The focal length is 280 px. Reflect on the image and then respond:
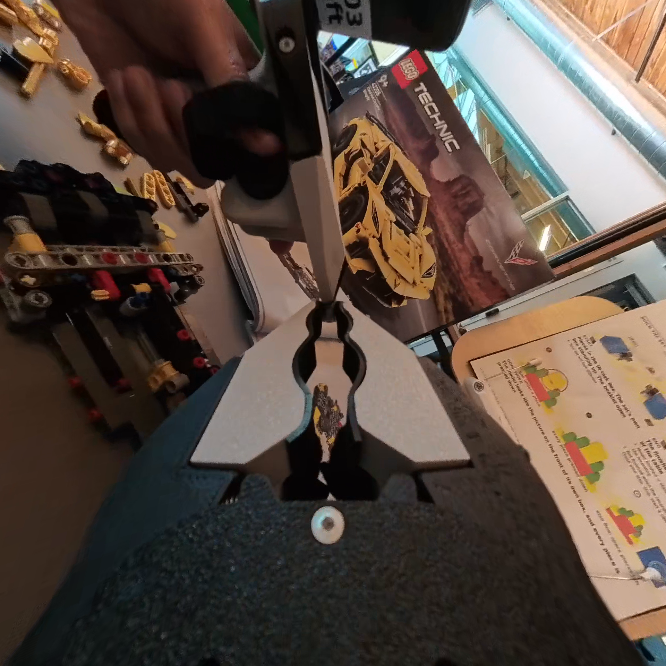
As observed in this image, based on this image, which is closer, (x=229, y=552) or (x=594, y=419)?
(x=229, y=552)

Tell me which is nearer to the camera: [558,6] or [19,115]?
[19,115]

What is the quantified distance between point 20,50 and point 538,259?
465 mm

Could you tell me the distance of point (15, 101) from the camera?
0.515 feet

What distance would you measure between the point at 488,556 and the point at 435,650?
16mm

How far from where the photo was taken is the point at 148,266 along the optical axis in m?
0.15

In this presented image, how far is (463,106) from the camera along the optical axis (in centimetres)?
427.4

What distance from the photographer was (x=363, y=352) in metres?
0.10

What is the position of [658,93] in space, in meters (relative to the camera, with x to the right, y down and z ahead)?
(3.446, -2.538, 2.961)

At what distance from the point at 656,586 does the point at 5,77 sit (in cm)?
65.9

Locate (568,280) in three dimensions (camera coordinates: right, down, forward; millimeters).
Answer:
(2675, -593, 3175)

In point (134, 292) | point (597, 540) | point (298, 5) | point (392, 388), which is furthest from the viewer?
point (597, 540)

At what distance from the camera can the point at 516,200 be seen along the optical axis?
4.03m

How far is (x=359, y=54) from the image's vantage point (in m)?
3.54

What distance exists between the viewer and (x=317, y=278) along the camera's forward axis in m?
0.14

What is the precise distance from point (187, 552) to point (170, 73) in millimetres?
197

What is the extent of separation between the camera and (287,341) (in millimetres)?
103

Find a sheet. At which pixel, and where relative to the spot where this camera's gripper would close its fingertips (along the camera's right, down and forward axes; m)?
(576, 432), offset (0.293, 0.135, 0.182)
